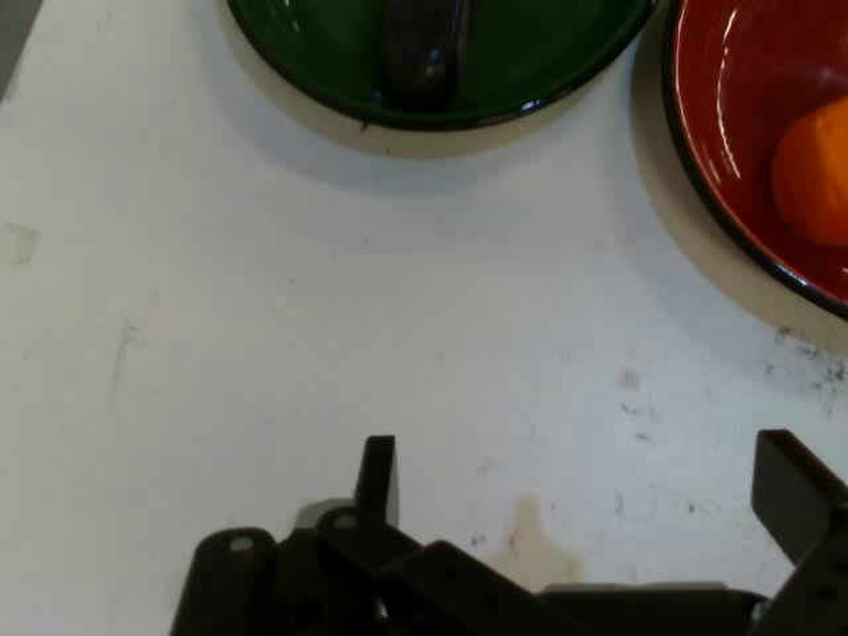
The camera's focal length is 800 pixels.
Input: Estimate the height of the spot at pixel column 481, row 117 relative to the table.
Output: ~3.2 cm
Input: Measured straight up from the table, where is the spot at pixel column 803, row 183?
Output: ~3.3 cm
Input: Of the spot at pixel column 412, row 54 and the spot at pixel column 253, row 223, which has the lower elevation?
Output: The spot at pixel column 253, row 223
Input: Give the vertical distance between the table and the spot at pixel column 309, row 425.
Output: ~0.0 cm
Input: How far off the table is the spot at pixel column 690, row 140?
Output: ~3.8 cm
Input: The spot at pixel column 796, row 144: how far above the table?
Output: ~3.3 cm
